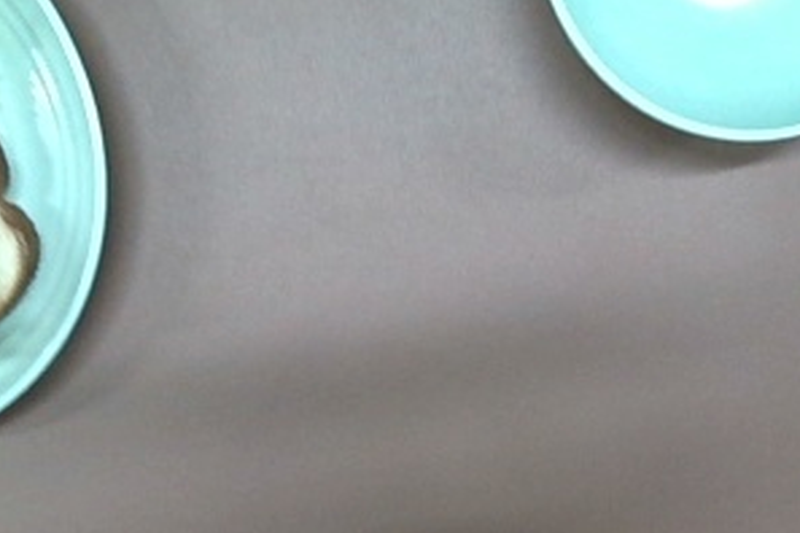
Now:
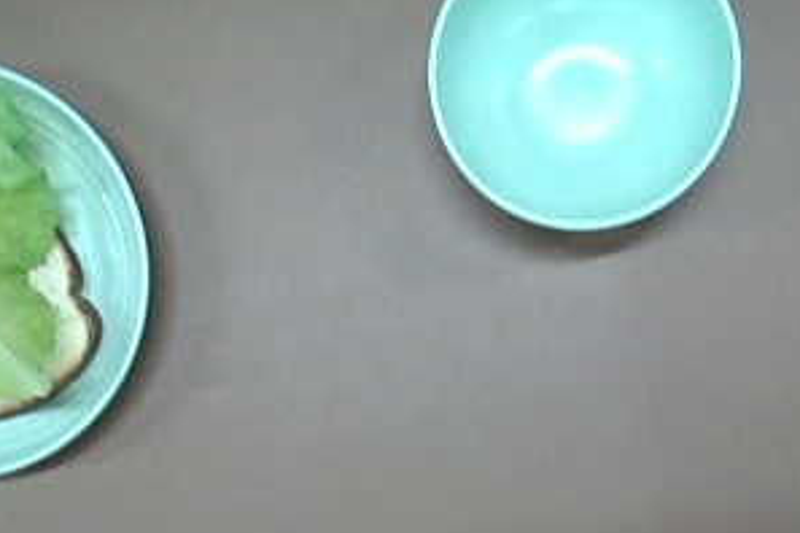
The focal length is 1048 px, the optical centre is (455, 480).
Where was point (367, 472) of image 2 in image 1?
[406, 448]
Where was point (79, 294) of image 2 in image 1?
[4, 198]
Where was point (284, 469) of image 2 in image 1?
[295, 442]
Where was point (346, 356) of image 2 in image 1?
[381, 293]
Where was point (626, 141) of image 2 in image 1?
[791, 4]
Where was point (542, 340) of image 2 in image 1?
[648, 279]
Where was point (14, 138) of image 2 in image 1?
out of view
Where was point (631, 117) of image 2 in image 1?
out of view
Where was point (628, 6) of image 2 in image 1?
out of view
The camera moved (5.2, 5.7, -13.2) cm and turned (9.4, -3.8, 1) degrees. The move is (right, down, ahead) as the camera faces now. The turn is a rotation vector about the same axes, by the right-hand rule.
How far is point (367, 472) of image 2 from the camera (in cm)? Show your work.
Match in image 1: (406, 448)
Lens distortion: small
Corrected for the turn = (406, 448) rotated by (-9.4, 3.8, -1) degrees = (477, 621)
Parallax in y = 621 − 472 = 149 px
Pixels from centre = 621 − 480 = 141 px
Depth = (focal length × move down − pixels from centre × move ahead) / parallax = (1048 × 5.7 − 141 × (-13.2)) / 149 = (5973.6 − (-1861.2)) / 149 = 7834.8 / 149 = 52.6 cm
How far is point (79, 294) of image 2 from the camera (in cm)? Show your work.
Match in image 1: (4, 198)
Lens distortion: small
Corrected for the turn = (4, 198) rotated by (-9.4, 3.8, -1) degrees = (93, 388)
Parallax in y = 388 − 294 = 94 px
Pixels from centre = 388 − 480 = -92 px
Depth = (focal length × move down − pixels from centre × move ahead) / parallax = (1048 × 5.7 − (-92) × (-13.2)) / 94 = (5973.6 − 1214.4) / 94 = 4759.2 / 94 = 50.6 cm
